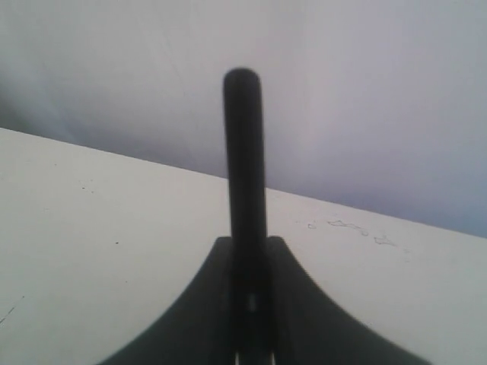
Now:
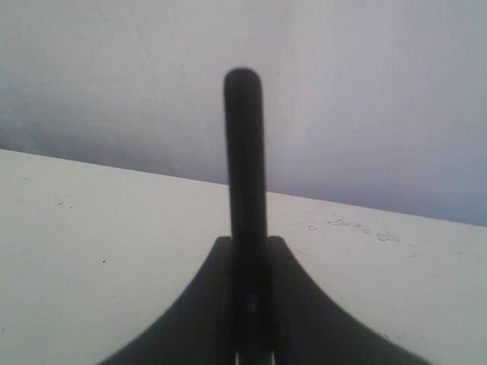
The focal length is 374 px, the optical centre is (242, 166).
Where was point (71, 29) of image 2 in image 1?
[102, 26]
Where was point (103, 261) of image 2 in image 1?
[115, 243]
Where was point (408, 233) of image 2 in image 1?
[405, 238]
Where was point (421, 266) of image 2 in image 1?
[414, 271]
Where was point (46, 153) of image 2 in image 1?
[77, 141]
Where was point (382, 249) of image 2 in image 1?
[377, 252]
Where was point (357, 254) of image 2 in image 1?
[352, 254]
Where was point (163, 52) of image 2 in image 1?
[183, 51]
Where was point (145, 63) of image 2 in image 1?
[167, 61]
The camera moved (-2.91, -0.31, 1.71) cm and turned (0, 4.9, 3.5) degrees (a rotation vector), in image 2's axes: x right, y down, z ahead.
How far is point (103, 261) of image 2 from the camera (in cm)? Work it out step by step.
Same point in image 1: (115, 243)
Lens distortion: small
With the camera's turn undone = (115, 243) rotated by (0, -4.9, -3.5) degrees = (83, 254)
Parallax in x = 83 - 103 = -20 px
Pixels from centre = 83 - 242 = -159 px
Depth = (focal length × move right - pixels from centre × move ahead) / parallax = (374 × (-2.91) - (-159) × 1.71) / (-20) = (-1088.34 - (-271.89)) / (-20) = -816.45 / (-20) = 40.8 cm
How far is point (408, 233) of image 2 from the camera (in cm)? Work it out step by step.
Same point in image 1: (405, 238)
Lens distortion: small
With the camera's turn undone = (405, 238) rotated by (0, -4.9, -3.5) degrees = (372, 227)
Parallax in x = 372 - 408 = -36 px
Pixels from centre = 372 - 242 = 130 px
Depth = (focal length × move right - pixels from centre × move ahead) / parallax = (374 × (-2.91) - 130 × 1.71) / (-36) = (-1088.34 - 222.3) / (-36) = -1310.64 / (-36) = 36.4 cm
